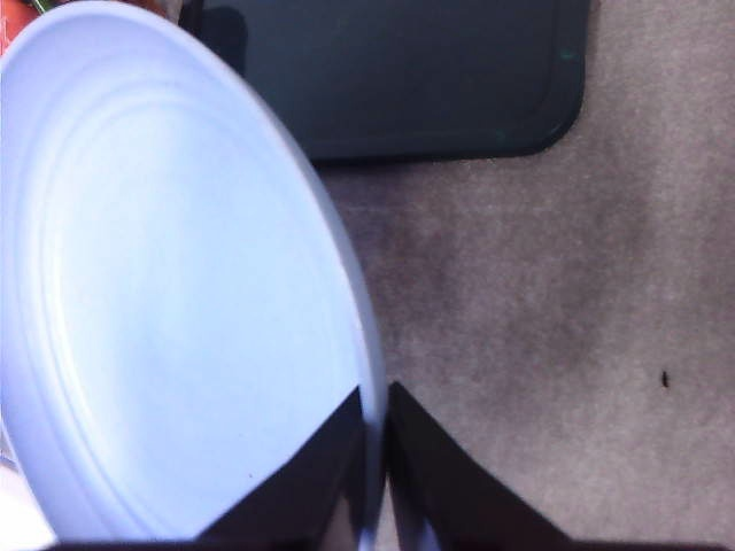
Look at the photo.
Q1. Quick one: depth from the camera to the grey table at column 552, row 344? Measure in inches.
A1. 8.2 in

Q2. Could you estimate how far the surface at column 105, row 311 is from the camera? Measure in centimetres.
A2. 20.5 cm

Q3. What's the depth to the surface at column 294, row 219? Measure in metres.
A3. 0.131 m

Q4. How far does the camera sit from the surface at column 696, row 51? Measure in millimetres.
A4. 199 mm

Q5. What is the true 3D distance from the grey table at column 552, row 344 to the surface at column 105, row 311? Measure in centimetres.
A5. 17.8 cm

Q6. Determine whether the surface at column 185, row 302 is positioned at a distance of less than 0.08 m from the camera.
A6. no

